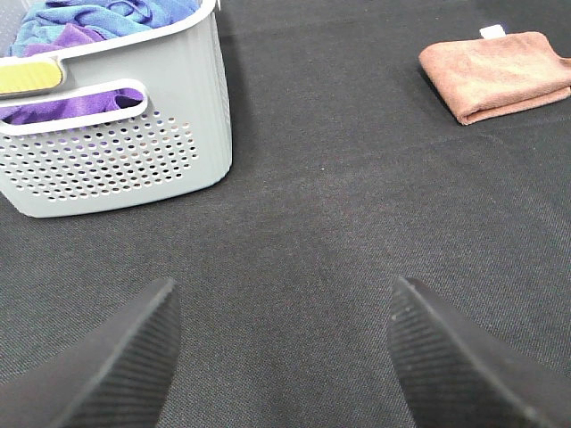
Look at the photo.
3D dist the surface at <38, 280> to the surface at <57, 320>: 51 millimeters
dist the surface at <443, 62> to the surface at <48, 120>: 452 millimeters
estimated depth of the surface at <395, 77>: 590 millimeters
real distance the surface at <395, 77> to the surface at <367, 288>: 320 millimeters
